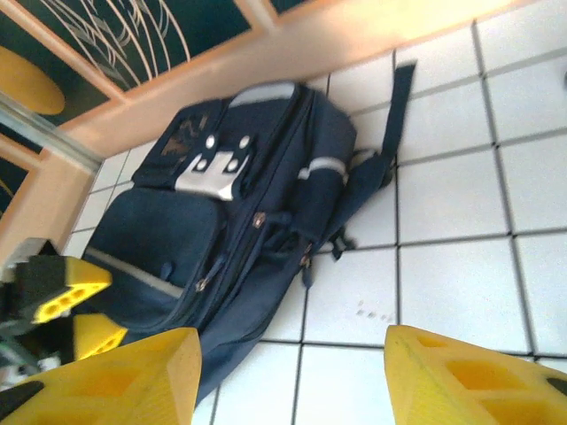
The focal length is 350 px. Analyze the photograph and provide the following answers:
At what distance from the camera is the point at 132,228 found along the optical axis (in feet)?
1.46

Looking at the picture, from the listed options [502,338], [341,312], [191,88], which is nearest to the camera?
[502,338]

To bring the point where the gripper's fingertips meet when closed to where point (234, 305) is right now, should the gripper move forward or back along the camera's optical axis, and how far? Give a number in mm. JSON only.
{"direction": "forward", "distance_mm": 245}

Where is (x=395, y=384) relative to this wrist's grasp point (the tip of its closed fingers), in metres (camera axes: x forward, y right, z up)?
(-0.008, 0.025, -0.007)

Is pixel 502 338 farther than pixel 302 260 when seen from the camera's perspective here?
No

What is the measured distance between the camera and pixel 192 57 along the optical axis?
22.22 inches

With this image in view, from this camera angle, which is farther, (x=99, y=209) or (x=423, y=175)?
(x=99, y=209)

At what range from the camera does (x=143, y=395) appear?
6.1 cm

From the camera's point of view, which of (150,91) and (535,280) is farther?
(150,91)

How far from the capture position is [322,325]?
1.182 ft

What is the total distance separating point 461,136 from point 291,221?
20.5 cm

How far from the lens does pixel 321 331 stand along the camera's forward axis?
1.174 ft

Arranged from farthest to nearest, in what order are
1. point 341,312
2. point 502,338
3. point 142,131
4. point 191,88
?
point 142,131 → point 191,88 → point 341,312 → point 502,338

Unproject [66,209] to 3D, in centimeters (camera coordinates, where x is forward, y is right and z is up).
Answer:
(82.2, -51.5, 1.6)

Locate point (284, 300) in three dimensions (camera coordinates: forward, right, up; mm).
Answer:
(397, 2, -96)

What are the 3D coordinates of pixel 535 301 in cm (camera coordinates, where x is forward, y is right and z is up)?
(27.5, 20.0, -6.8)

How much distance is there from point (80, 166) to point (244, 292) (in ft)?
2.38

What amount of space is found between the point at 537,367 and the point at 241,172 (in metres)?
0.34

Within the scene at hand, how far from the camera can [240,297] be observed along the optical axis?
0.34 m

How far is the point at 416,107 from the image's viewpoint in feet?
1.39

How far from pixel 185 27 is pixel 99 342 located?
444 millimetres

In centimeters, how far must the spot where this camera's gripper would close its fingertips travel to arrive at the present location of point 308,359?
28.1

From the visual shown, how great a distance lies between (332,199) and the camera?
36.5 cm

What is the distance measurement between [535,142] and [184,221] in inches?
14.31

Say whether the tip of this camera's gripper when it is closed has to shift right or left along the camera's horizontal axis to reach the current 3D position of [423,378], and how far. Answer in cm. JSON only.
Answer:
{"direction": "right", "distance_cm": 2.5}

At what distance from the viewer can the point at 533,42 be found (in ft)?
1.25

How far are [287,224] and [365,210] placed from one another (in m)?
0.10
